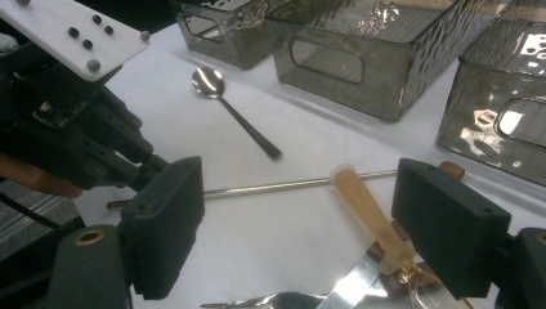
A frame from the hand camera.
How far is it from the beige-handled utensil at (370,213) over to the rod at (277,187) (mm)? 77
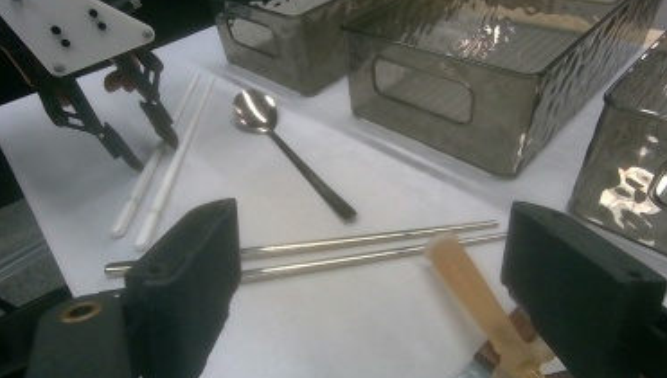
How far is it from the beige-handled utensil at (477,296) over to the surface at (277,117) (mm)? 235
